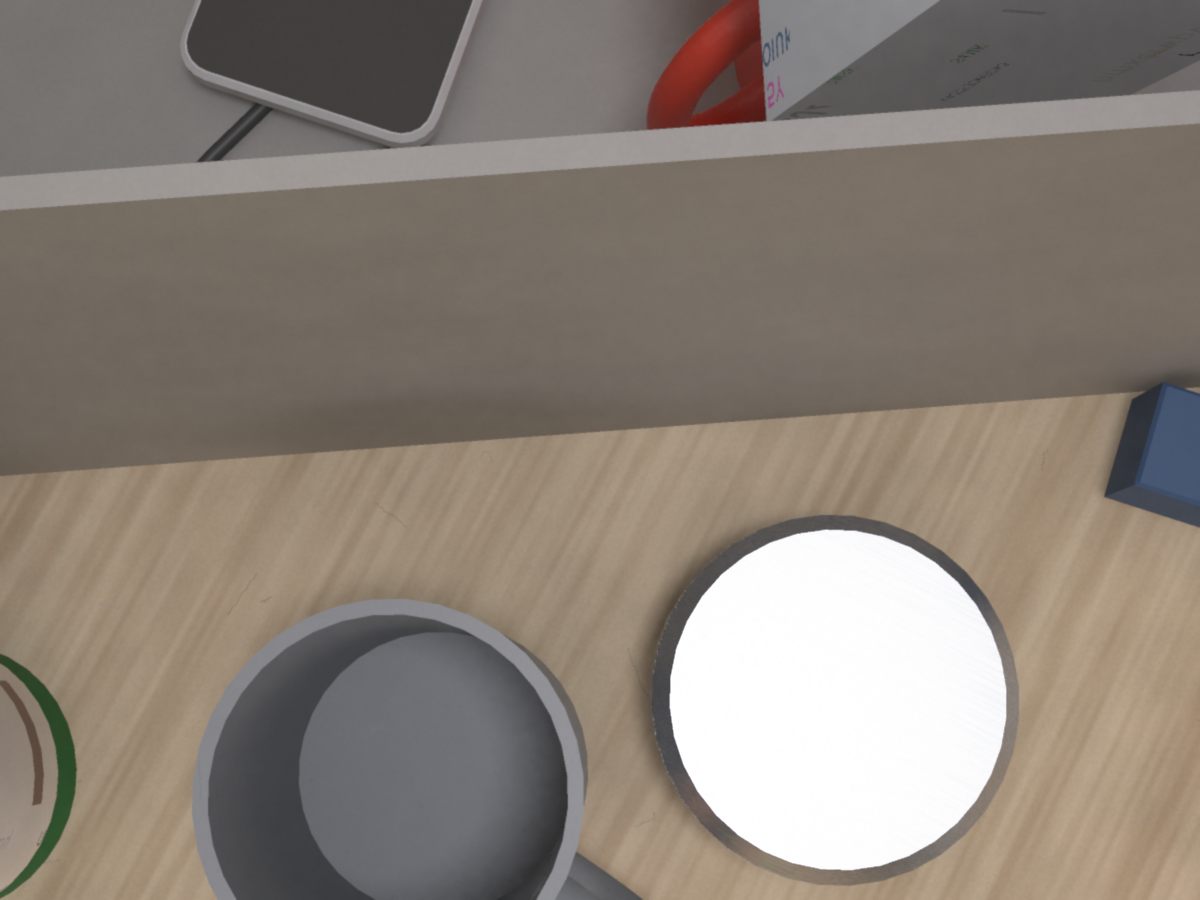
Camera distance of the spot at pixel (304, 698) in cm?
Estimated at 39.5 cm.
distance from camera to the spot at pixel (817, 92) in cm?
Around 29.0 cm.
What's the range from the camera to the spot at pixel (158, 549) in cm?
I'd estimate 42.8 cm.
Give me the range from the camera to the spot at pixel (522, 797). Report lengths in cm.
Approximately 41.5 cm.
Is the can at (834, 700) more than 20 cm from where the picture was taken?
yes
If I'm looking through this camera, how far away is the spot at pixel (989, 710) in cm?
38.7 cm, roughly.
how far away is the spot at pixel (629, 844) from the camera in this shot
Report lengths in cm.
The camera is 41.7 cm from the spot at pixel (629, 844).
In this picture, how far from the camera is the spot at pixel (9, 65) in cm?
44.2 cm.
